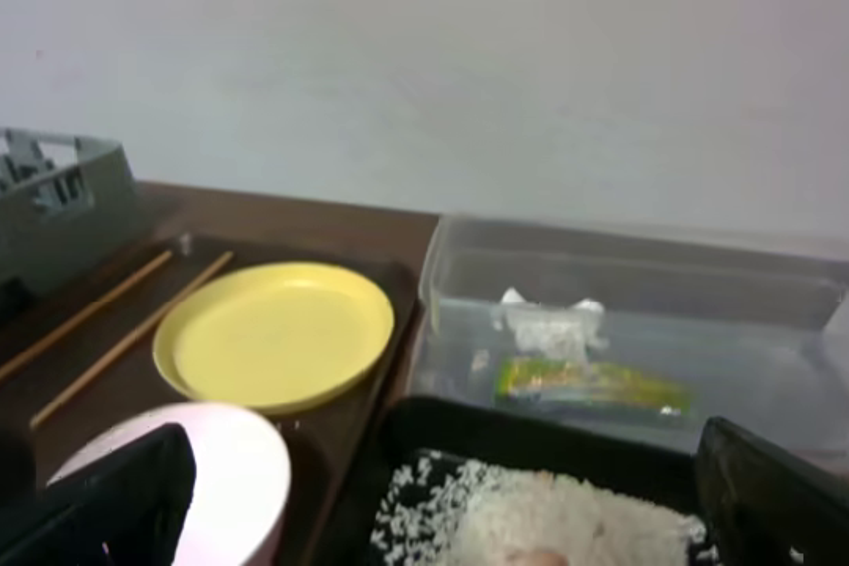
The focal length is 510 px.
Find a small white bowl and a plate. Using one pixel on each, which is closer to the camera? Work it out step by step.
Small white bowl: pixel (230, 533), depth ≈ 27.3 cm
Plate: pixel (275, 337), depth ≈ 42.1 cm
Comparison: 27.3 < 42.1
Answer: small white bowl
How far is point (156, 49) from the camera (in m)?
0.604
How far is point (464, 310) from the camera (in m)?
0.335
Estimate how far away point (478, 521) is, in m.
0.284
